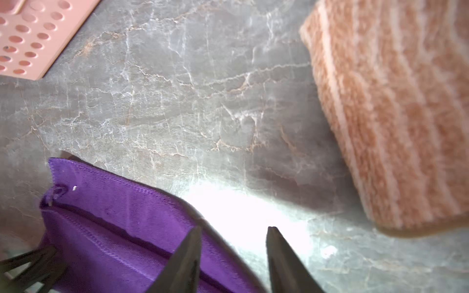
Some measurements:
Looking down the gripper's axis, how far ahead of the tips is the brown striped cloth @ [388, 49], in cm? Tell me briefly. The gripper's remaining advance to be level with the brown striped cloth @ [388, 49] is 4cm.
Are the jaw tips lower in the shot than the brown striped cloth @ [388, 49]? Yes.
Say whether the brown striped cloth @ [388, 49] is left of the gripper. no
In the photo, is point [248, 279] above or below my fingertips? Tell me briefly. Point [248, 279] appears below the fingertips in the photo.
